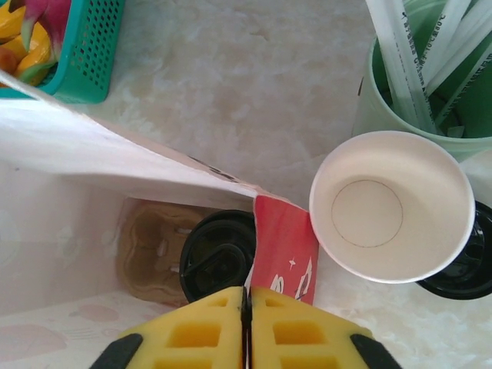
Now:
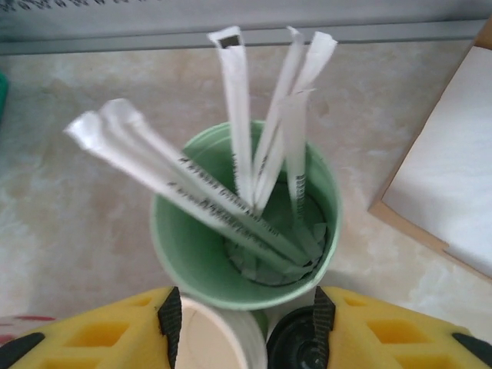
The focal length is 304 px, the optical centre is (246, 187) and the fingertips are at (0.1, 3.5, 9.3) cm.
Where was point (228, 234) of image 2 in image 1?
[407, 105]
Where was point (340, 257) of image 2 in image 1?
[472, 161]
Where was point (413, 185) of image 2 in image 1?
out of view
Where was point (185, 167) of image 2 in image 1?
[403, 23]
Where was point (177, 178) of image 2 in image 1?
[396, 32]
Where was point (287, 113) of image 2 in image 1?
out of view
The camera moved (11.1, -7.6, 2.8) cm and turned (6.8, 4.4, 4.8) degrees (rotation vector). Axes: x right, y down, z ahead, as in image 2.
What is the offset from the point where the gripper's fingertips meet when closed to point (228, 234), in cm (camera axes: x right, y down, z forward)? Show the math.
Same point in image 1: (407, 105)
Lens distortion: small
Corrected for the turn = (407, 105) rotated by (-6.8, -4.4, -4.8) degrees = (369, 133)
Disparity in x = 369 − 228 = 141 px
Pixels from centre = 369 − 246 = 123 px
Depth = (focal length × move right − pixels from centre × move ahead) / disparity = (304 × 11.1 − 123 × 2.8) / 141 = (3374.4 − 344.4) / 141 = 3030 / 141 = 21.5 cm
Right of the camera = (x − centre x) × depth / focal length = (228 − 246) × 21.5 / 304 = -1.3 cm
Down from the camera = (y − centre y) × depth / focal length = (234 − 187) × 21.5 / 304 = 3.3 cm
From the fingertips = (right, down, depth) − fingertips = (-1.3, 3.3, 21.5) − (0.1, 3.5, 9.3) = (-1.4, -0.2, 12.2) cm
Between the fingers? no
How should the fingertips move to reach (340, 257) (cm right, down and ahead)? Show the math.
Same point in image 1: (472, 161)
Lens distortion: small
Corrected for the turn = (472, 161) rotated by (-6.8, -4.4, -4.8) degrees = (435, 181)
Disparity in x = 435 − 340 = 95 px
Pixels from centre = 435 − 246 = 189 px
Depth = (focal length × move right − pixels from centre × move ahead) / disparity = (304 × 11.1 − 189 × 2.8) / 95 = (3374.4 − 529.2) / 95 = 2845.2 / 95 = 29.9 cm
Right of the camera = (x − centre x) × depth / focal length = (340 − 246) × 29.9 / 304 = 9.2 cm
Down from the camera = (y − centre y) × depth / focal length = (257 − 187) × 29.9 / 304 = 6.9 cm
From the fingertips = (right, down, depth) − fingertips = (9.2, 6.9, 29.9) − (0.1, 3.5, 9.3) = (9.1, 3.4, 20.6) cm
Between the fingers? no
